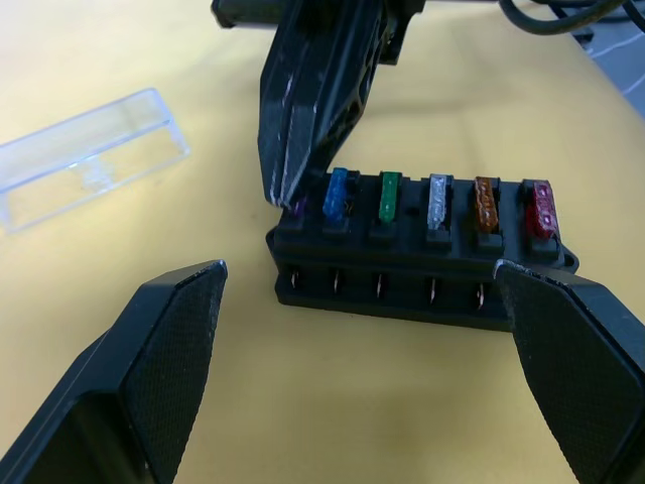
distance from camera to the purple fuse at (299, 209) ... 12.9 cm
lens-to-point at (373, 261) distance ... 12.7 cm
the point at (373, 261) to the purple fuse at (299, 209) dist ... 2.9 cm
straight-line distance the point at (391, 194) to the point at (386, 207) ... 0.5 cm
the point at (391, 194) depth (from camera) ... 12.9 cm
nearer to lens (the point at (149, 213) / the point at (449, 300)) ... The point at (449, 300)
